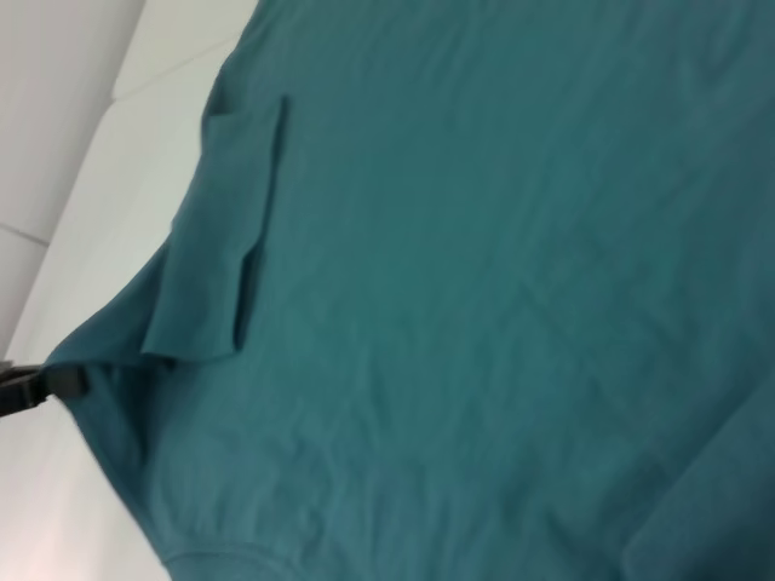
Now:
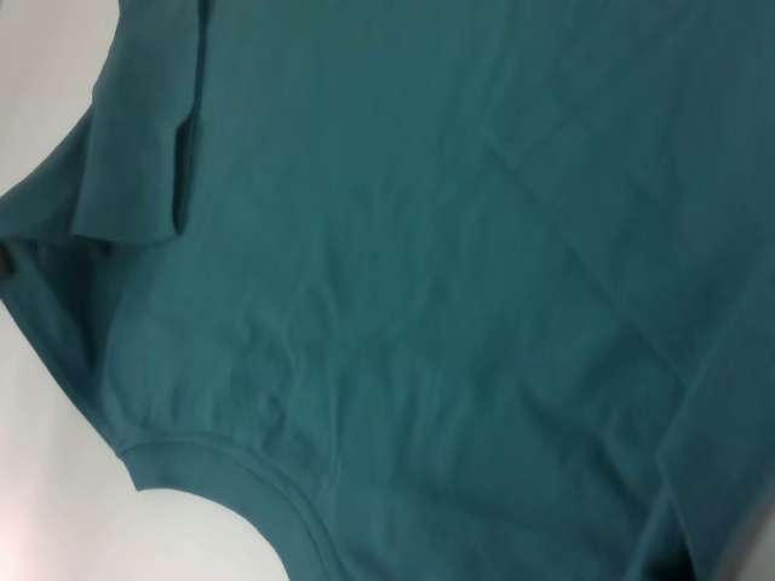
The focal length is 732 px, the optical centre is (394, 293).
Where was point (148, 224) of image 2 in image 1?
[210, 342]
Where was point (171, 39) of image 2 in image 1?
[244, 179]
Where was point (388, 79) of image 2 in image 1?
[432, 219]
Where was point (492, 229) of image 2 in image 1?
[522, 356]
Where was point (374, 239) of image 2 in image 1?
[414, 361]
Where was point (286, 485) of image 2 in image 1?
out of view
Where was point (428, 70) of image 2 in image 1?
[467, 213]
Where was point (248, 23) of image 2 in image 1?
[313, 168]
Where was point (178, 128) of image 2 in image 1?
[244, 257]
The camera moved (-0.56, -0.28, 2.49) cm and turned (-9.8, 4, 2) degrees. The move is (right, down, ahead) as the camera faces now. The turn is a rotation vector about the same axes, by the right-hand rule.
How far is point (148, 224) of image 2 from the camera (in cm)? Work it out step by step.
In image 1: (210, 342)
Lens distortion: small
Corrected for the turn = (210, 342) rotated by (9.8, -4, -2) degrees = (154, 224)
Disparity in x = 154 - 148 = 6 px, too small to triangulate
Estimated depth ≈ 43.1 cm
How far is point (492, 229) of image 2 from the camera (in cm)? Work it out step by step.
In image 1: (522, 356)
Lens distortion: small
Corrected for the turn = (522, 356) rotated by (9.8, -4, -2) degrees = (470, 227)
Disparity in x = 470 - 492 = -22 px
Pixels from centre = 470 - 394 = 76 px
Depth = (focal length * move right - pixels from centre * move ahead) / disparity = (732 * (-0.56) - 76 * 2.49) / (-22) = (-409.92 - 189.24) / (-22) = -599.16 / (-22) = 27.2 cm
